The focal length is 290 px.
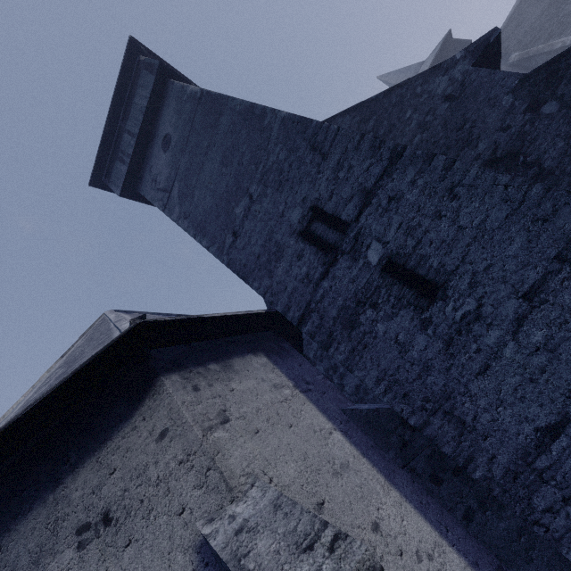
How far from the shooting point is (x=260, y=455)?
11.3 feet

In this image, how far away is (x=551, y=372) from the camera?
317 centimetres

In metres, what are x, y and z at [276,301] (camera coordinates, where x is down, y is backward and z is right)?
(0.30, -5.51, -0.18)

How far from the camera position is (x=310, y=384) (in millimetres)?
5195

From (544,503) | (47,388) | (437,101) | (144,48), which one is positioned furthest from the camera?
(144,48)

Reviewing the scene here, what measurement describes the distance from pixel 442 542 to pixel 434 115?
7421 millimetres

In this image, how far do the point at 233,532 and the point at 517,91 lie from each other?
7.93 metres

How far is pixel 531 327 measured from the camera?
328 centimetres

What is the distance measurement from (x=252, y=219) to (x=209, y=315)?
8.04 ft

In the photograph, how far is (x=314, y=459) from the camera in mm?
3754

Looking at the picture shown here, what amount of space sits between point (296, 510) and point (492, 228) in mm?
3765

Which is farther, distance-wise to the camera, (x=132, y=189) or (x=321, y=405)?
(x=132, y=189)

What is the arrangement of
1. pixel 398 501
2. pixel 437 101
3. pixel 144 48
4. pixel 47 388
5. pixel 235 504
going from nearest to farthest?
pixel 235 504
pixel 398 501
pixel 47 388
pixel 437 101
pixel 144 48

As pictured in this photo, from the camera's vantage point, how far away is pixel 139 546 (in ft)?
9.23

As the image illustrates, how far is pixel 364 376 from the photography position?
4.43 meters

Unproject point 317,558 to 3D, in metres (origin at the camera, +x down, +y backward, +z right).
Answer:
(1.94, -2.04, 0.23)

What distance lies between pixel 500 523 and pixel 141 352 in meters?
5.31

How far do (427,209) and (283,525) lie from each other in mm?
3987

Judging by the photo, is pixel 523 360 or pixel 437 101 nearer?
pixel 523 360

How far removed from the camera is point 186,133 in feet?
24.3

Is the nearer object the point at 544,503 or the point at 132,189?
the point at 544,503

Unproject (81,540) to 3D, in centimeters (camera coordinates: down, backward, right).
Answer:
(262, -293, -209)

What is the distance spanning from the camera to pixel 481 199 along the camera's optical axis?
11.8 feet
